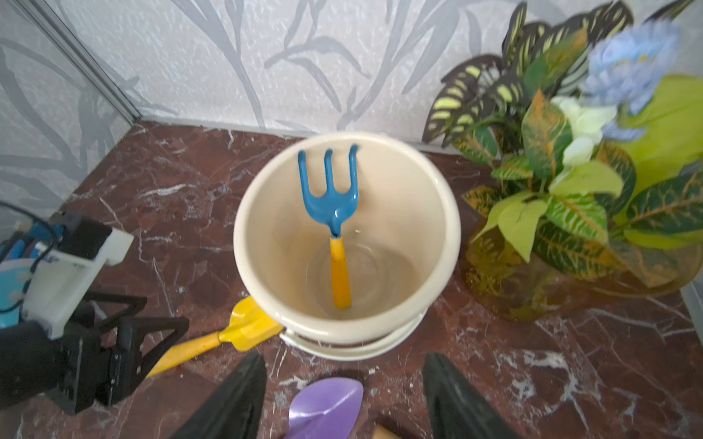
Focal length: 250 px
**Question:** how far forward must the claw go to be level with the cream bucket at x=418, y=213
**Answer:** The axial distance from the jaws to the cream bucket at x=418, y=213 is 205 millimetres.

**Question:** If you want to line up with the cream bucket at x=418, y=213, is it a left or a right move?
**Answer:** To bring the tool in line with the cream bucket at x=418, y=213, nudge it right.

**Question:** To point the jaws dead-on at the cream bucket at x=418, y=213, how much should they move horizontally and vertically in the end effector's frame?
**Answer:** In gripper coordinates, pointing the fingers straight at the cream bucket at x=418, y=213 calls for a shift of 87 millimetres right and 35 millimetres down.

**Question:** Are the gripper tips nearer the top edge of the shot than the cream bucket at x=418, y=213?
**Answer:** No.

